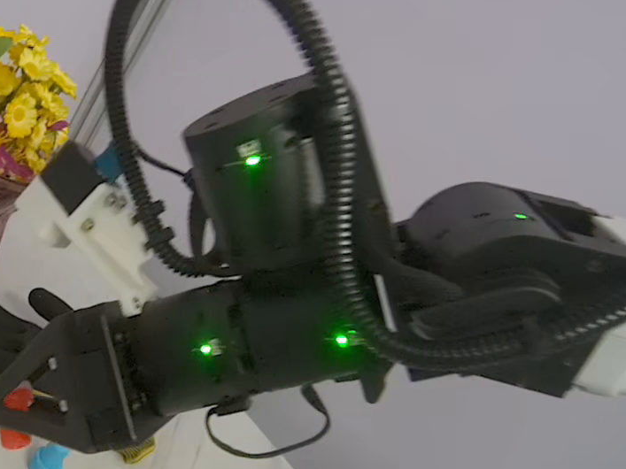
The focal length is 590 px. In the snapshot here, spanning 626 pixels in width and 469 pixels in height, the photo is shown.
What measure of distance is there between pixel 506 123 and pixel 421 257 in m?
0.468

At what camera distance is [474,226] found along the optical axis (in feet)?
0.928

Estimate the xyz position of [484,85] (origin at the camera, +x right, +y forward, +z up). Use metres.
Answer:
(0.154, 0.727, 0.132)

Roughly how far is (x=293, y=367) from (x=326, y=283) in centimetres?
3.8

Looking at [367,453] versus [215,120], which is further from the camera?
[367,453]

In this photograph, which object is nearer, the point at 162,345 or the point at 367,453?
the point at 162,345

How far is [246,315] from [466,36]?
52.7cm

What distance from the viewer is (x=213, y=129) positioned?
249 mm

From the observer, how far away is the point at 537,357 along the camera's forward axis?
25.9cm

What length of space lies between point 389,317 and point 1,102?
233 mm

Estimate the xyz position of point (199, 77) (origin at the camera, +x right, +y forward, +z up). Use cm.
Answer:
(-15.4, 83.2, 19.4)

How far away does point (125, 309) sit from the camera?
300 mm

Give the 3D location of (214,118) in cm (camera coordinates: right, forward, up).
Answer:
(-4.2, 26.4, 4.6)

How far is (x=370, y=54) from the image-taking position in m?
0.760

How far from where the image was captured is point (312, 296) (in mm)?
276

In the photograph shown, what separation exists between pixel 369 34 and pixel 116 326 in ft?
1.834

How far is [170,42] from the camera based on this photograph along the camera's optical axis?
2.771 ft

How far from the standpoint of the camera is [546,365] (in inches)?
10.85

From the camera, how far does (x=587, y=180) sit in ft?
2.304

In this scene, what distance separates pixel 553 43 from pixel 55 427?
598 millimetres
